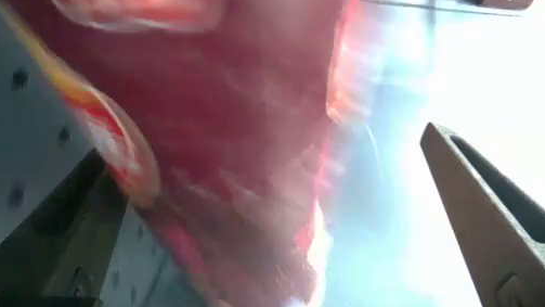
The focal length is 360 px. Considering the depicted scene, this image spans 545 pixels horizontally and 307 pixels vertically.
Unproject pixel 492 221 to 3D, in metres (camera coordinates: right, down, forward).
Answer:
(0.054, 0.017, 0.089)

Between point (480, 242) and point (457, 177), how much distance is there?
0.77 inches

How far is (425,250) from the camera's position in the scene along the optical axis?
0.205 m

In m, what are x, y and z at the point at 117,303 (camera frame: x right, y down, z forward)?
(-0.072, 0.070, 0.162)

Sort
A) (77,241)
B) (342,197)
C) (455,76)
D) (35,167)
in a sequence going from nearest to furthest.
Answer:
(77,241) → (35,167) → (342,197) → (455,76)

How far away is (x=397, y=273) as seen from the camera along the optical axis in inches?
7.74

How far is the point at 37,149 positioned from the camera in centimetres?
10.6

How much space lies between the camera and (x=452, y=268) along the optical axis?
199 mm

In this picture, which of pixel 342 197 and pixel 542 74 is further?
pixel 542 74

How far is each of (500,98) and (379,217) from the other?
0.152m

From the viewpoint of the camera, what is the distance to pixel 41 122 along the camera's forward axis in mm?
106

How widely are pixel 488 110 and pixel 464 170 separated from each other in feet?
0.677

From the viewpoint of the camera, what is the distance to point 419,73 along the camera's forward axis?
297 millimetres

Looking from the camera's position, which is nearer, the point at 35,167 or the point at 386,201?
the point at 35,167

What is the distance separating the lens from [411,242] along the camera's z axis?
20.8 cm

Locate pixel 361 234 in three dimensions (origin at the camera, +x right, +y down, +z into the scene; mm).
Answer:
(52, 48, 210)

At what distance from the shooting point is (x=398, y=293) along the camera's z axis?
191 millimetres

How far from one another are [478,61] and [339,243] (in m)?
0.215

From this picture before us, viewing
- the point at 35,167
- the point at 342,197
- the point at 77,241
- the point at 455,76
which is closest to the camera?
the point at 77,241

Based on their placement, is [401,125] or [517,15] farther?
[517,15]

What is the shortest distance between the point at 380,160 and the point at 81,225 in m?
0.202

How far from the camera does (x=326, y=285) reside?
7.62 inches
